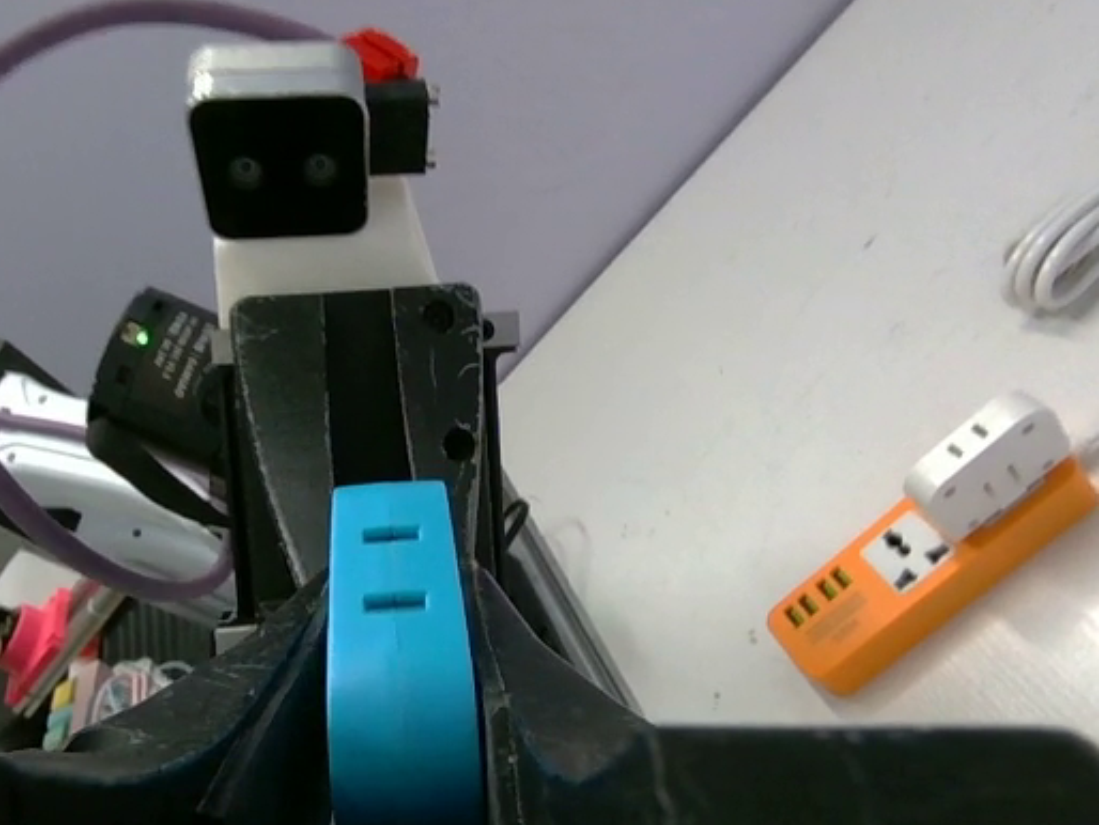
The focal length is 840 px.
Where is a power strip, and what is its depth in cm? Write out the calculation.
Position in the image: (901, 580)
Edges: (895, 508), (968, 603)
Size in the image = √((968 - 895)² + (603 - 508)²) = 120 px
Actual size ≈ 5.6 cm
Depth = focal length × actual size / size in the image = 840 × 5.6 / 120 = 39.2 cm
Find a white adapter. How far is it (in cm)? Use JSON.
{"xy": [997, 458], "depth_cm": 36.2}
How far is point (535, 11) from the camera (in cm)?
65.4
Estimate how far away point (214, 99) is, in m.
0.188
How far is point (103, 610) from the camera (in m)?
1.311
